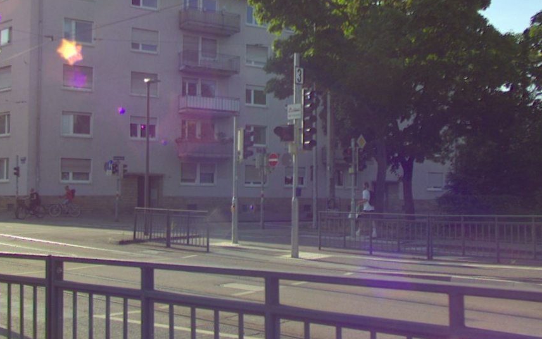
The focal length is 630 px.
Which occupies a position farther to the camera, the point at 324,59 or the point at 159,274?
the point at 324,59

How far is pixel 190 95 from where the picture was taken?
48.6m

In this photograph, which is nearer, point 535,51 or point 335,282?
point 335,282

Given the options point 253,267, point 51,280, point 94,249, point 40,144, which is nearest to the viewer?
point 51,280

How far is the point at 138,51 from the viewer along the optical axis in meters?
41.6

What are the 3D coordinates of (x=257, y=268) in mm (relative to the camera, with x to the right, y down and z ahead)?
(-319, 2037, 13369)

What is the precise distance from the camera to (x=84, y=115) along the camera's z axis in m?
39.2

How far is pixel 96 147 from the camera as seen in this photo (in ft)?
130

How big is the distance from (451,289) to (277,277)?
3172 millimetres

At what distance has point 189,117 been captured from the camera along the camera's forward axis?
4264 centimetres

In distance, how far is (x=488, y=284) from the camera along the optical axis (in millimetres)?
10814

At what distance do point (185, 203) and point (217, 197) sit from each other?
2487 mm

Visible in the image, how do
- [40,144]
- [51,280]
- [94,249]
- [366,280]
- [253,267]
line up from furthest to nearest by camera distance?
1. [40,144]
2. [94,249]
3. [253,267]
4. [366,280]
5. [51,280]

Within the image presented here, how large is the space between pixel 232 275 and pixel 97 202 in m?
29.2

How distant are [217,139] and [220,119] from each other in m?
1.67

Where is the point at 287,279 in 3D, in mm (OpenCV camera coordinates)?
(290, 2010, 12001)

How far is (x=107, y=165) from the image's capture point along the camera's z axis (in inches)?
1571

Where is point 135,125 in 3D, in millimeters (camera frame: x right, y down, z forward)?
(-9068, -2823, 41226)

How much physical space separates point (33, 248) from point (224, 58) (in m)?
29.6

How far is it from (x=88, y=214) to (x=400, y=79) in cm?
2379

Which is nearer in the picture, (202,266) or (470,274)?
(470,274)

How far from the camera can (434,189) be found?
56.5 metres

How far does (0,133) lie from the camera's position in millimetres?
40173
